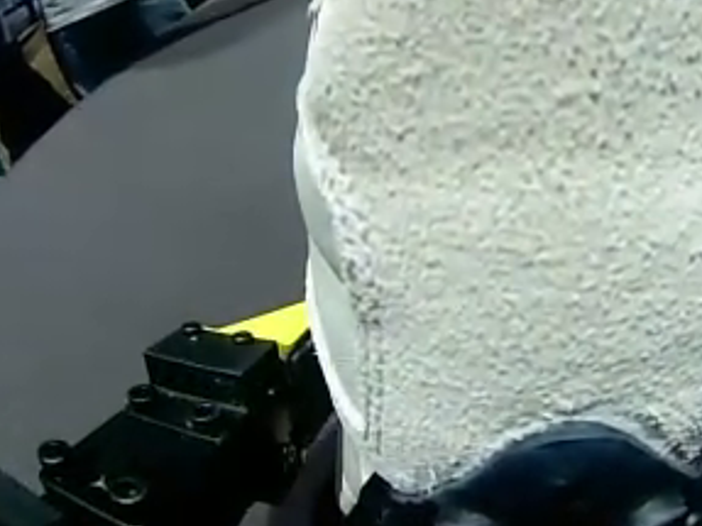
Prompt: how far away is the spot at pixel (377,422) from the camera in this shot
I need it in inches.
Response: 2.9

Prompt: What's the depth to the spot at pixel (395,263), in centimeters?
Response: 6.5

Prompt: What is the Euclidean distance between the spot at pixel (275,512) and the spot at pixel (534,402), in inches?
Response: 3.7

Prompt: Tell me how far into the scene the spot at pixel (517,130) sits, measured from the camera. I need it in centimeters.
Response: 5.6

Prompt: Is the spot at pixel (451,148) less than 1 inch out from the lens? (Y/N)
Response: N

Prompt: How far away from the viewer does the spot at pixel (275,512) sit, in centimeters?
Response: 12.9

